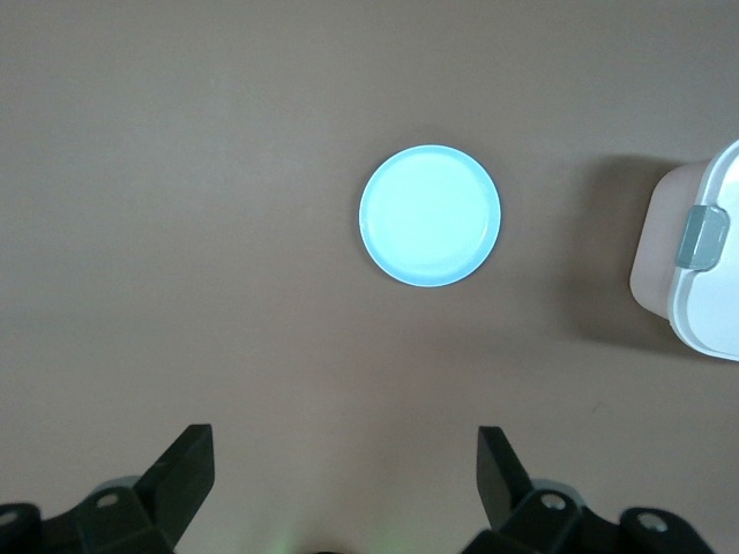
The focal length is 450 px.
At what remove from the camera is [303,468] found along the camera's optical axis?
673 millimetres

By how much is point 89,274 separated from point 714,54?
889 millimetres

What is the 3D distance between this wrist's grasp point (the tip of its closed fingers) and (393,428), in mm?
520

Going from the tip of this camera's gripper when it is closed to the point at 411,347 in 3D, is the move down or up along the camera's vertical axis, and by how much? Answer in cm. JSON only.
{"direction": "down", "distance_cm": 3.2}

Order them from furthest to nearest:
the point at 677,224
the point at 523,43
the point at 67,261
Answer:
the point at 67,261
the point at 523,43
the point at 677,224

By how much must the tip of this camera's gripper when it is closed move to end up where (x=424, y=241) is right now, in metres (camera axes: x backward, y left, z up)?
(-0.444, -0.080, 0.117)

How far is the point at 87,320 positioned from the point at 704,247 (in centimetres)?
78.2

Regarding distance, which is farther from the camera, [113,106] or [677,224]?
[113,106]

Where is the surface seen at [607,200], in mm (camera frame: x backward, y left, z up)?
(-600, -317, 110)

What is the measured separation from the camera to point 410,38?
57.5 centimetres

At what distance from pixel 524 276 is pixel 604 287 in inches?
4.43

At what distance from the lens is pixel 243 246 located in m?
0.623

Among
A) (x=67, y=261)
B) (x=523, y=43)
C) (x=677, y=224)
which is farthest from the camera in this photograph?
(x=67, y=261)

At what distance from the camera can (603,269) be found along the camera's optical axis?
614 millimetres

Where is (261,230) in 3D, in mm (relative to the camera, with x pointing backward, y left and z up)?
(-619, 154, 72)

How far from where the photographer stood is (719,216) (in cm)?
44.6

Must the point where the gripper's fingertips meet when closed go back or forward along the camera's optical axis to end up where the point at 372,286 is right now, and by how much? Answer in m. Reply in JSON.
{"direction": "forward", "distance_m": 0.463}

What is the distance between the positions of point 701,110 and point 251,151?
0.595m

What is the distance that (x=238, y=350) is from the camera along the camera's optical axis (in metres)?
0.646

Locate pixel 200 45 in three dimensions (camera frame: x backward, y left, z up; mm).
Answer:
(-583, 227, 311)

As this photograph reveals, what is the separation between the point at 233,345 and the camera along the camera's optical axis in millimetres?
646

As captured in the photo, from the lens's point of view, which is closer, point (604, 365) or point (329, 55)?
point (329, 55)

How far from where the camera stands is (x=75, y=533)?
99 mm

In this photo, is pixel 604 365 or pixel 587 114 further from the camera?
pixel 604 365

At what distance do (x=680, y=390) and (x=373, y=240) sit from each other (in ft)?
1.614

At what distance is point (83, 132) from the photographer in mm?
604

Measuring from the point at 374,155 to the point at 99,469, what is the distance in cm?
62.8
